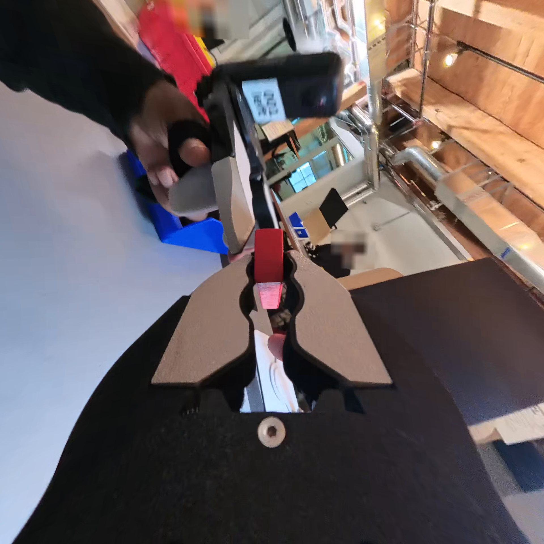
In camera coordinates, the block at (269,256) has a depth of 116 millimetres.
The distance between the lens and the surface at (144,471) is 44 millimetres.
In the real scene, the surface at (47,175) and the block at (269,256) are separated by 301 millimetres, point to point.
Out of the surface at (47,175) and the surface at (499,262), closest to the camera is the surface at (47,175).
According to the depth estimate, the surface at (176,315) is 85 millimetres from the camera.
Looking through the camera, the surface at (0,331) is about 167 millimetres away.
